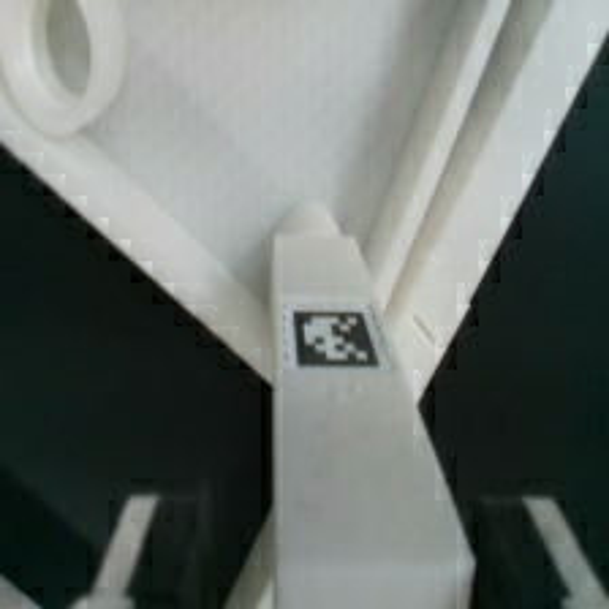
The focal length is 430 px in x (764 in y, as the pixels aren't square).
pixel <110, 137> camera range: 173 millimeters.
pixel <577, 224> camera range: 198 millimeters.
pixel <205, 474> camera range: 210 millimeters.
